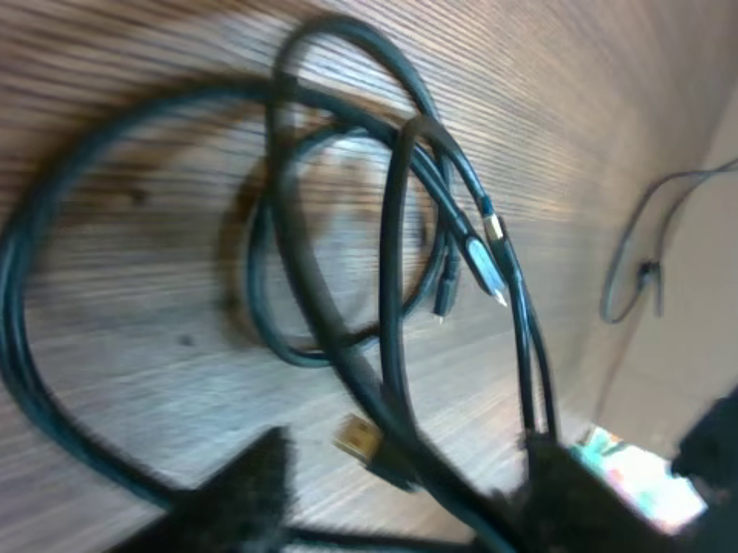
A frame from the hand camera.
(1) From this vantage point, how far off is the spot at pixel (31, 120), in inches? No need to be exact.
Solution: The spot at pixel (31, 120) sits about 4 inches away.
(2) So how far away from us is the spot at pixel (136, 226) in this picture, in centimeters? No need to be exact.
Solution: Somewhere near 12 centimeters.
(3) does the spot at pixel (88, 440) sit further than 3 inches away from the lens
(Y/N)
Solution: Y
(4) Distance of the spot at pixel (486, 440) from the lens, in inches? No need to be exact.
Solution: It's 16 inches away.
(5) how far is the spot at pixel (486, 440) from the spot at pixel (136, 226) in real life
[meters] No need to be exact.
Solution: 0.36 meters
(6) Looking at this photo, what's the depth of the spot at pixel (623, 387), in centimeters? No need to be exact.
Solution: Close to 89 centimeters.
